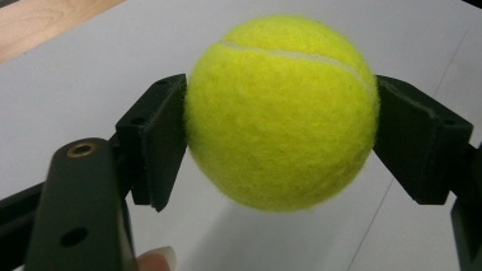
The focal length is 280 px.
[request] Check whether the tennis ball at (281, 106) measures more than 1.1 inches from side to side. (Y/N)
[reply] Y.
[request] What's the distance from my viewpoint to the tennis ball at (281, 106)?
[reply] Approx. 0.081 metres.
